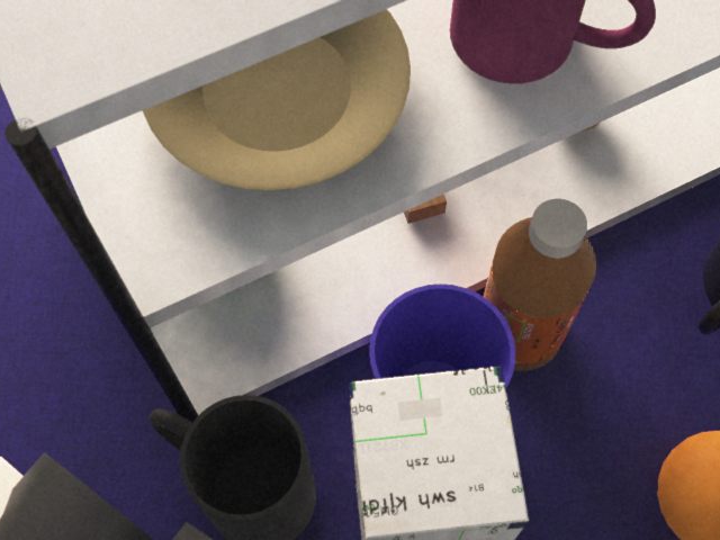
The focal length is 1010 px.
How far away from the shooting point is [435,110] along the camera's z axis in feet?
1.79

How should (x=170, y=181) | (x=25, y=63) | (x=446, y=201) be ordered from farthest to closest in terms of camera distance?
(x=446, y=201) → (x=170, y=181) → (x=25, y=63)

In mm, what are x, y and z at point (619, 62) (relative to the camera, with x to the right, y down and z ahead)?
(143, -114, 556)

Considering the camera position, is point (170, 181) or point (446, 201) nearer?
point (170, 181)

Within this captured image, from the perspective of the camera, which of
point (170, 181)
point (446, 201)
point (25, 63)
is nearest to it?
point (25, 63)

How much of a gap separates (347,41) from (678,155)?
301mm

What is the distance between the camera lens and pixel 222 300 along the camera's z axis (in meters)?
0.69

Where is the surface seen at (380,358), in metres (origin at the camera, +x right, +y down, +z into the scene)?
(0.013, 0.054, 0.610)

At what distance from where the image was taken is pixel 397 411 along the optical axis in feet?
1.47

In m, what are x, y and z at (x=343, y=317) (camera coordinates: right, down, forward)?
(-0.011, 0.032, 0.683)

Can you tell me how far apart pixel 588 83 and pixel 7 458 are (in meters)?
0.44

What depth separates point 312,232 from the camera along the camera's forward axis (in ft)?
1.69

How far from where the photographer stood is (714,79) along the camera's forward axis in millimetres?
759

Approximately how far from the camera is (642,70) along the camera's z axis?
0.55 metres

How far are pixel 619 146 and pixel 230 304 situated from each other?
0.30m

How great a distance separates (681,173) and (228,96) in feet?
1.16

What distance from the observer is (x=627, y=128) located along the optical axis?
74.2cm

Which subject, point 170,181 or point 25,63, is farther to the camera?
point 170,181

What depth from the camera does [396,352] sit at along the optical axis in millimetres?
644

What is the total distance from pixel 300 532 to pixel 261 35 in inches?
14.89

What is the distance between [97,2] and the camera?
35.9 centimetres

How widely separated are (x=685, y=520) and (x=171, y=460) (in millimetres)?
322
